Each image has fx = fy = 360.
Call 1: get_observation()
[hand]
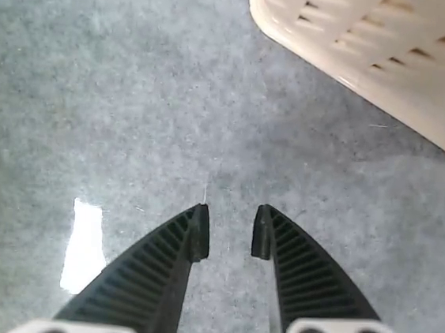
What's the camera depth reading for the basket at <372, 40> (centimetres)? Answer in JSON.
{"answer_cm": 10.3}
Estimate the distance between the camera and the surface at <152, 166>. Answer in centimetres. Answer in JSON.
{"answer_cm": 17.0}
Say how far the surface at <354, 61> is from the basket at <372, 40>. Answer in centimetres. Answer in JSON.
{"answer_cm": 2.9}
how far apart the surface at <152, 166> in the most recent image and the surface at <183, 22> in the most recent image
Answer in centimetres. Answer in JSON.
{"answer_cm": 6.7}
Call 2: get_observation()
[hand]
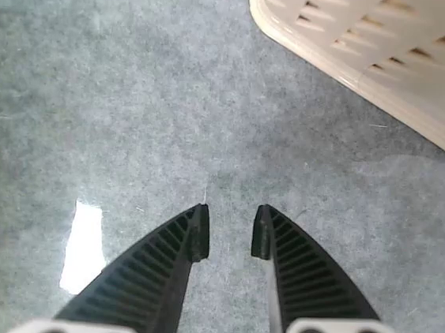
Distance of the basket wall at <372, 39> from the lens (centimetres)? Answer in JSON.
{"answer_cm": 10.2}
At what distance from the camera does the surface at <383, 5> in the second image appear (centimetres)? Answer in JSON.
{"answer_cm": 8.0}
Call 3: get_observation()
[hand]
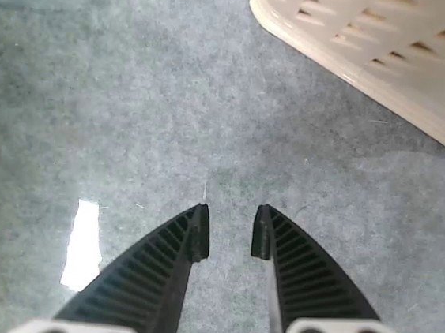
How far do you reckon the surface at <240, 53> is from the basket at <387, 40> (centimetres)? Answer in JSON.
{"answer_cm": 7.3}
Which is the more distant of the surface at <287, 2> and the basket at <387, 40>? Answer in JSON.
{"answer": "surface at <287, 2>"}
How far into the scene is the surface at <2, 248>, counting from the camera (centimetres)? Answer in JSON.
{"answer_cm": 18.0}
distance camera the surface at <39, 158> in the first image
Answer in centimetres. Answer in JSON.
{"answer_cm": 17.3}
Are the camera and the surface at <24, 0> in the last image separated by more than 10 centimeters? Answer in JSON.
{"answer": true}
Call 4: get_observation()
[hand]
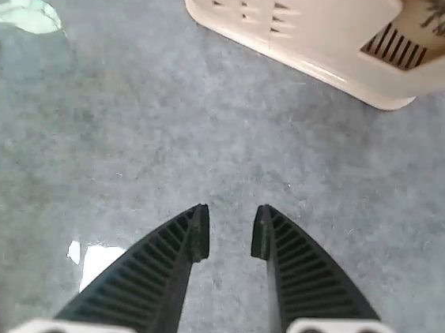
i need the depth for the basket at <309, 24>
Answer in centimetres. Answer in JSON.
{"answer_cm": 14.0}
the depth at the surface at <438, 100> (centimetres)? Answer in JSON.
{"answer_cm": 19.7}
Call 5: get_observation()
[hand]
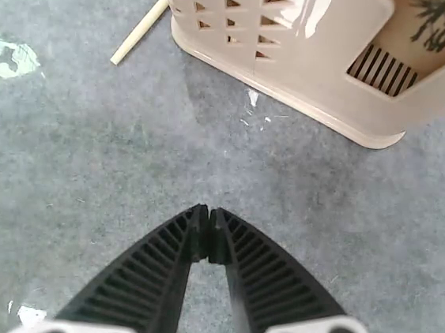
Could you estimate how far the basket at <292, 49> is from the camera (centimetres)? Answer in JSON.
{"answer_cm": 14.2}
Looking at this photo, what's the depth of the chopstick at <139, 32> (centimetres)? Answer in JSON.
{"answer_cm": 20.3}
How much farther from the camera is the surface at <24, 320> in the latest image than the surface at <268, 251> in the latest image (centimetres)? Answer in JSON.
{"answer_cm": 8.0}
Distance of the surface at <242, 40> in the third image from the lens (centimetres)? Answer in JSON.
{"answer_cm": 15.8}
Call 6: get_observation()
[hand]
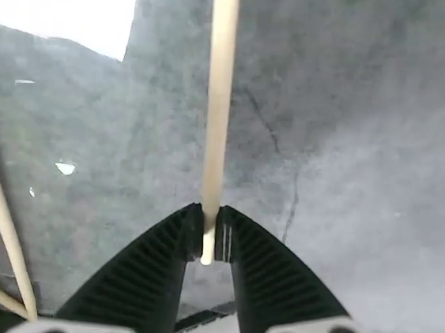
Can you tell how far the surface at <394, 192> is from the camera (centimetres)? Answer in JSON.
{"answer_cm": 14.9}
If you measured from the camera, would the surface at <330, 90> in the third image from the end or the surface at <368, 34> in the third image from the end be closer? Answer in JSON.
{"answer": "surface at <368, 34> in the third image from the end"}
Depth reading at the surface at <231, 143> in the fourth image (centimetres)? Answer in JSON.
{"answer_cm": 20.7}
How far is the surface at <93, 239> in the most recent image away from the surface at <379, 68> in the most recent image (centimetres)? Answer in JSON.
{"answer_cm": 13.8}
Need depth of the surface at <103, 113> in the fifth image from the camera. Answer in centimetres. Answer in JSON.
{"answer_cm": 19.9}
